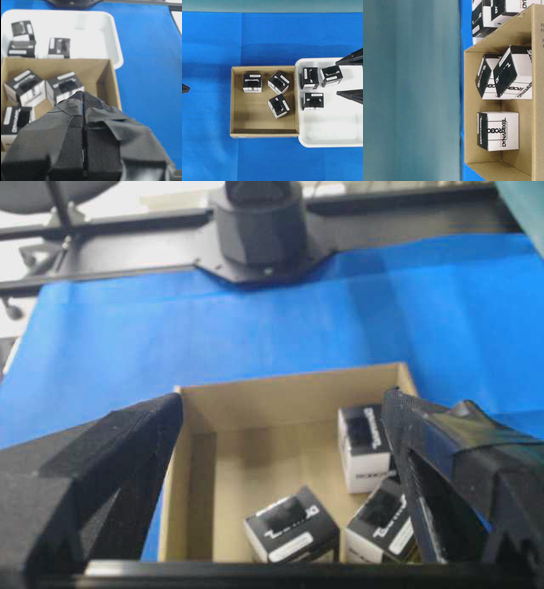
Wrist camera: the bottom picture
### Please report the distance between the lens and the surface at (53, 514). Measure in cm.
8.2 centimetres

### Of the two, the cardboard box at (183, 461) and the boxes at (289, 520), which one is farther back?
the cardboard box

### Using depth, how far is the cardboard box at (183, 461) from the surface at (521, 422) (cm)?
33.1 centimetres

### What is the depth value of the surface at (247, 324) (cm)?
69.1 centimetres

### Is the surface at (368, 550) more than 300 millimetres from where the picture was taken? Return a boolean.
true

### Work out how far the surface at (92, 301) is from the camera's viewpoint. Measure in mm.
756 millimetres

